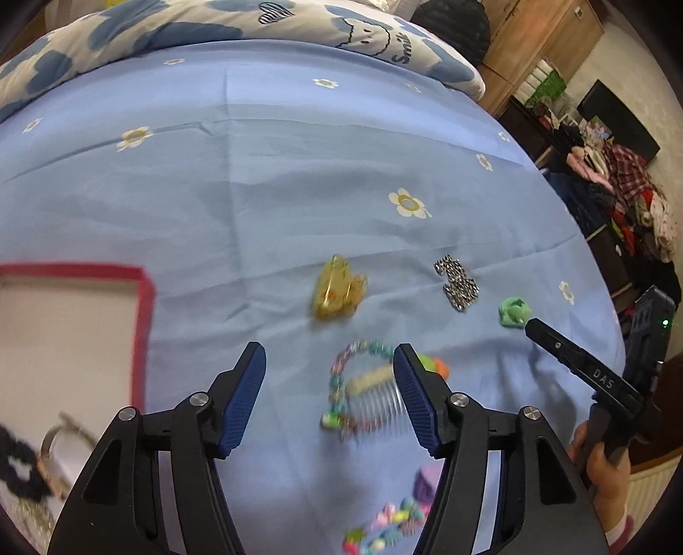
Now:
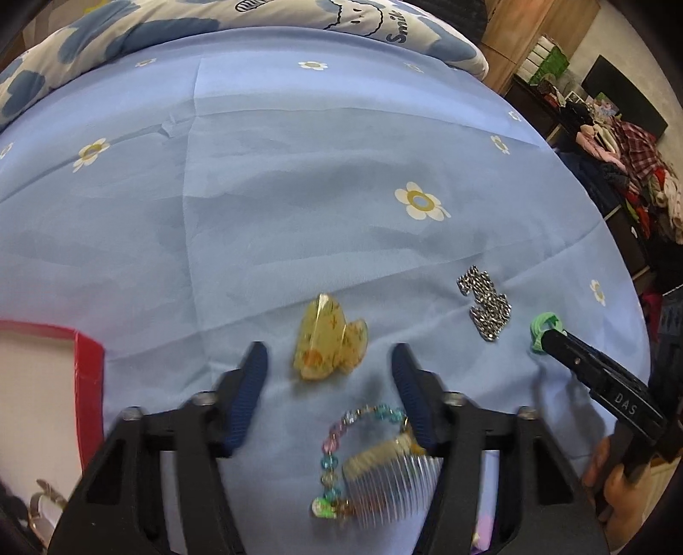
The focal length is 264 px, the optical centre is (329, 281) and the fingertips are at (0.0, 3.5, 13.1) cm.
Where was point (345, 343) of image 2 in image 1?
[351, 290]
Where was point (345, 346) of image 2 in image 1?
[351, 291]
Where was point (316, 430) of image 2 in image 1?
[327, 357]
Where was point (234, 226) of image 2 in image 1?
[270, 207]
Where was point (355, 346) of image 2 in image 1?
[358, 291]
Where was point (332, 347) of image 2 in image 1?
[343, 290]
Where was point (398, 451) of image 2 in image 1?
[389, 376]
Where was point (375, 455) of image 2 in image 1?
[371, 380]
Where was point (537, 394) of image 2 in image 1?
[503, 359]
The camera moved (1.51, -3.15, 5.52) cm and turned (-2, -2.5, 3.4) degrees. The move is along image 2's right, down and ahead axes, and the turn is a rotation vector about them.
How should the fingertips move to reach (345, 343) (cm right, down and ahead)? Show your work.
Match in image 1: (351, 290)
Lens distortion: small
Without the rotation = (351, 290) rotated by (2, 2.5, -3.4) degrees = (363, 279)
Parallax in y = 279 − 343 = -64 px
Pixels from centre = 279 − 281 = -2 px
Depth = (focal length × move down − pixels from centre × move ahead) / parallax = (264 × (-3.15) − (-2) × 5.52) / (-64) = (-831.6 − (-11.04)) / (-64) = -820.56 / (-64) = 12.8 cm
Right of the camera = (x − centre x) × depth / focal length = (345 − 329) × 12.8 / 264 = 0.8 cm
Down from the camera = (y − centre y) × depth / focal length = (343 − 281) × 12.8 / 264 = 3.0 cm
Offset = (right, down, depth) − fingertips = (0.8, 3.0, 12.8) − (0.0, 3.5, 13.1) = (0.8, -0.5, -0.3) cm
Between the fingers? yes
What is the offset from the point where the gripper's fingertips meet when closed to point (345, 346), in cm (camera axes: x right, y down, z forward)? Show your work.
Match in image 1: (351, 291)
Lens distortion: small
Without the rotation = (351, 291) rotated by (2, 2.5, -3.4) degrees = (363, 280)
Parallax in y = 280 − 346 = -66 px
Pixels from centre = 280 − 281 = -1 px
Depth = (focal length × move down − pixels from centre × move ahead) / parallax = (264 × (-3.15) − (-1) × 5.52) / (-66) = (-831.6 − (-5.52)) / (-66) = -826.08 / (-66) = 12.5 cm
Right of the camera = (x − centre x) × depth / focal length = (345 − 329) × 12.5 / 264 = 0.8 cm
Down from the camera = (y − centre y) × depth / focal length = (346 − 281) × 12.5 / 264 = 3.1 cm
Offset = (right, down, depth) − fingertips = (0.8, 3.1, 12.5) − (0.0, 3.5, 13.1) = (0.8, -0.4, -0.6) cm
Between the fingers? yes
